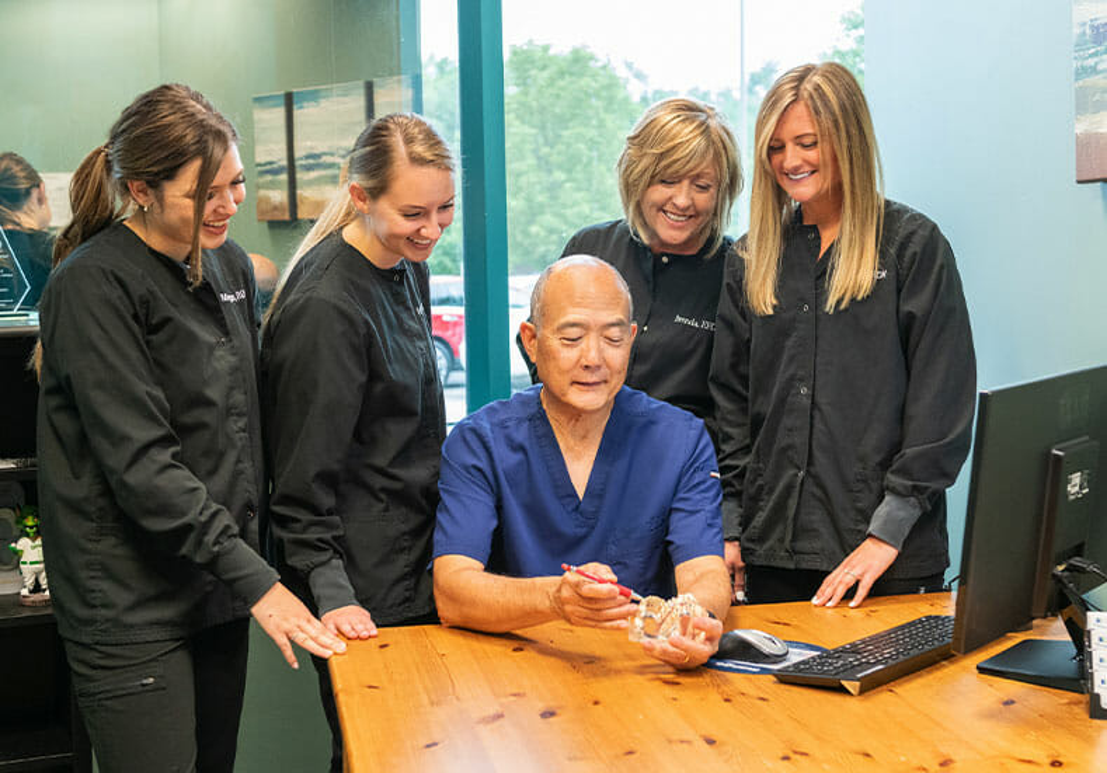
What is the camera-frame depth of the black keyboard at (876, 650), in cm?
176.4
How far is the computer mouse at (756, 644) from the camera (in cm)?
184.7
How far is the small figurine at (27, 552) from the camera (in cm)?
290.8
